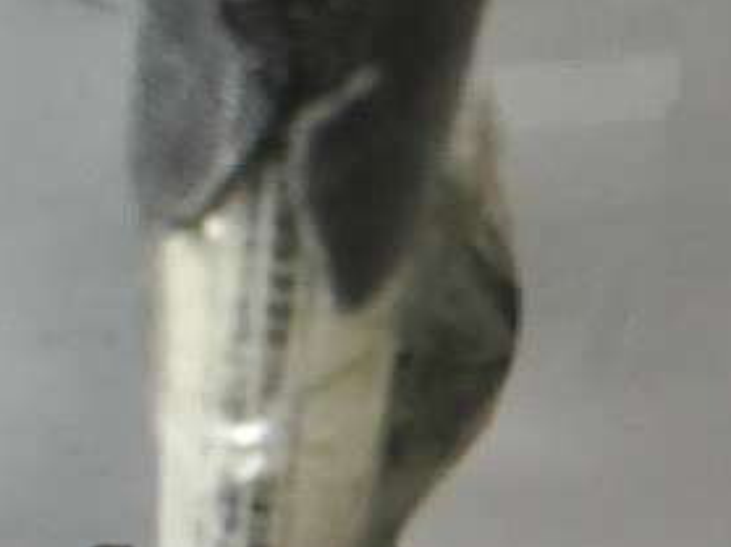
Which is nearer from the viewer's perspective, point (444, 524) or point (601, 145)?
point (601, 145)

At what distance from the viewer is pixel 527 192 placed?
4.49 inches

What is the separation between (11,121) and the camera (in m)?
0.099

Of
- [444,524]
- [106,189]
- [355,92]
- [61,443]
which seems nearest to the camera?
[355,92]

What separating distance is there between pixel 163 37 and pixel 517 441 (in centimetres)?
7.5

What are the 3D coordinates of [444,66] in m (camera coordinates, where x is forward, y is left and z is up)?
(0.077, -0.005, 0.012)

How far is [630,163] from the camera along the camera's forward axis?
11.3 centimetres

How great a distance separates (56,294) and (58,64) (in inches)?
0.94

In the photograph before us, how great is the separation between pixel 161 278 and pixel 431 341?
2.3 cm

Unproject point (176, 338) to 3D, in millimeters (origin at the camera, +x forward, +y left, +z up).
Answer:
(88, 13, -4)

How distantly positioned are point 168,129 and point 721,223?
0.060m

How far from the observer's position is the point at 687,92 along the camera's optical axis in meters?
0.109

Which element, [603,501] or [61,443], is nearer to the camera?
[61,443]

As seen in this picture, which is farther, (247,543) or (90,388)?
(90,388)

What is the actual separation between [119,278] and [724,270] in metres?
0.057

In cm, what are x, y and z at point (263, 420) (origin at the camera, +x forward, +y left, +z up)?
(8.7, 0.7, -1.0)

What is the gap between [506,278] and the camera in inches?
3.98

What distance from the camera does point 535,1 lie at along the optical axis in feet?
0.331

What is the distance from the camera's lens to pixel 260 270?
0.083 m

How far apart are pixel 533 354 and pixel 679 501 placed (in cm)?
3.5

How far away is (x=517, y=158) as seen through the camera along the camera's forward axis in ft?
0.364

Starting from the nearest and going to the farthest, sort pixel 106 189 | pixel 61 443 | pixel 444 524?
pixel 106 189
pixel 61 443
pixel 444 524

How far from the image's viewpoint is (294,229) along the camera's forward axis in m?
0.081
